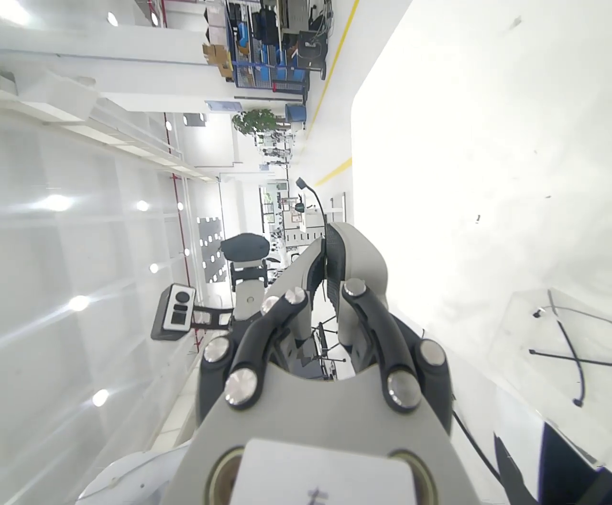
point 114,299 to point 269,114 straight line (meters) = 5.22
point 472,198 z-depth (meters) = 0.28
point 114,299 z distance from camera (meters) = 4.52
